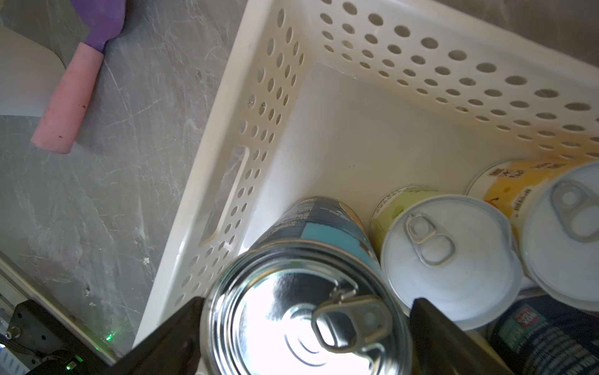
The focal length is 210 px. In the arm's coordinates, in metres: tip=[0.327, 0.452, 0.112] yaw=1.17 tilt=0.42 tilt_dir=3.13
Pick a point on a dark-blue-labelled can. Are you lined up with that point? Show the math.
Dark-blue-labelled can: at (297, 312)
Going straight down, the gripper lands at: (306, 309)
Offset right in the image: about 0.000 m
Offset up in the image: about 0.010 m
Image right, in the arm's axes = (cos(yaw), sin(yaw)) = (cos(1.17), sin(1.17)) = (0.390, 0.921)
Image up, in the arm's axes = (-sin(yaw), cos(yaw)) = (-0.921, 0.390)
Move = offset right * image right + offset up * image up = 0.000 * (0.390, 0.921) + 0.010 * (-0.921, 0.390) = (-0.009, 0.004) m
New position = tip + move = (0.327, 0.452) + (-0.009, 0.004) = (0.318, 0.456) m
Distance to move = sqrt((-0.009)^2 + 0.004^2) = 0.010 m
Lined up (within 0.02 m)? 0.010 < 0.02, so yes
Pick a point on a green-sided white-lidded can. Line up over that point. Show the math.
Green-sided white-lidded can: at (450, 259)
Going straight down, the gripper lands at: (306, 309)
Offset right in the image: about 0.079 m
Offset up in the image: about 0.011 m
Image right, in the arm's axes = (cos(yaw), sin(yaw)) = (cos(1.17), sin(1.17)) = (0.390, 0.921)
Image up, in the arm's axes = (-sin(yaw), cos(yaw)) = (-0.921, 0.390)
Move = offset right * image right + offset up * image up = 0.079 * (0.390, 0.921) + 0.011 * (-0.921, 0.390) = (0.021, 0.077) m
New position = tip + move = (0.327, 0.452) + (0.021, 0.077) = (0.348, 0.529) m
Distance to move = sqrt(0.021^2 + 0.077^2) = 0.080 m
Lined up to begin with (within 0.02 m)? 0.080 >= 0.02, so no
